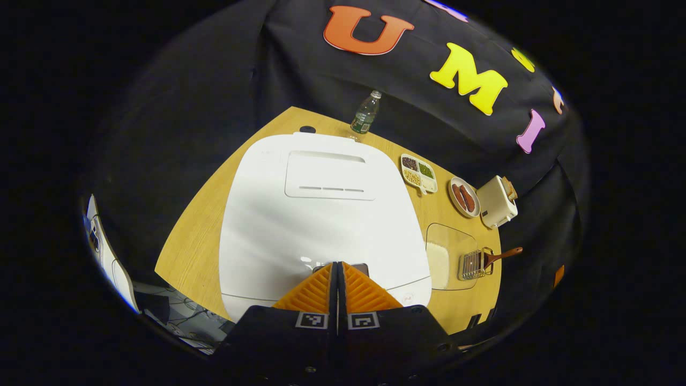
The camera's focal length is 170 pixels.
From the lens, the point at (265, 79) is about 49.2 centimetres away.
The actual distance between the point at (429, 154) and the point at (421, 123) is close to 17.6 centimetres.
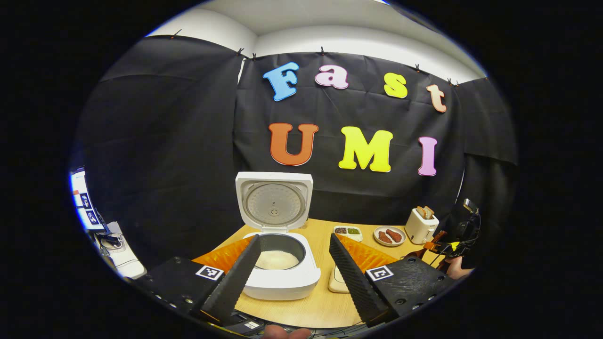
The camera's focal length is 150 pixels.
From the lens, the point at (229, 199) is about 90.6 centimetres away.
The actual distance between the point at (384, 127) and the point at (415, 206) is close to 62.6 centimetres.
